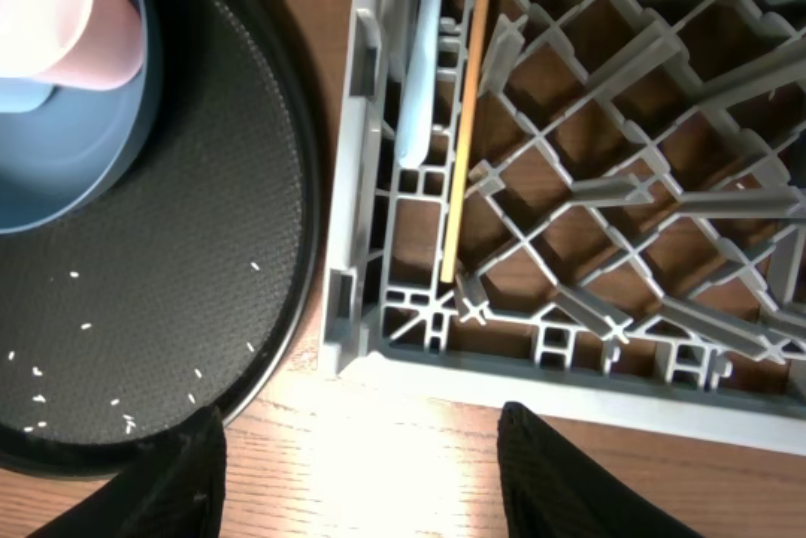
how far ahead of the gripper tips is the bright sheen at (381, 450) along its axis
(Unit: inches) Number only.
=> 6.0
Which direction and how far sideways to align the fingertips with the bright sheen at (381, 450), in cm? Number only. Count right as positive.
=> 1.1
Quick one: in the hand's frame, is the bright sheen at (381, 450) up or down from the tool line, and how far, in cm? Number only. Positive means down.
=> 15.6
